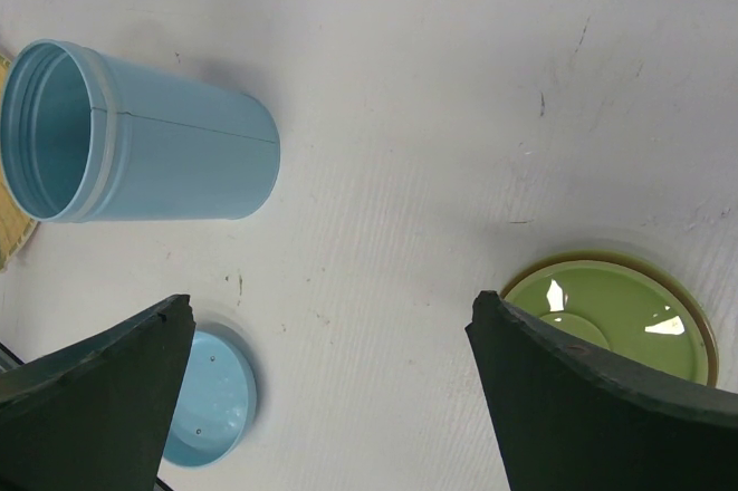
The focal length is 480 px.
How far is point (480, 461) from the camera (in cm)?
30.6
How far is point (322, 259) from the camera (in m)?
0.363
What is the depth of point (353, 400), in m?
0.355
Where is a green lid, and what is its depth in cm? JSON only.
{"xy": [598, 294], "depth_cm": 25.6}
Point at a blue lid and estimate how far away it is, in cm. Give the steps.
Pixel: (213, 414)
Edges: (200, 465), (232, 345)
Span in the image = sqrt((232 - 200)^2 + (465 - 345)^2) = 124 px
Real span ≈ 10.2 cm
Distance from the camera = focal length * real span / span in the image = 480 * 10.2 / 124 = 39.5 cm
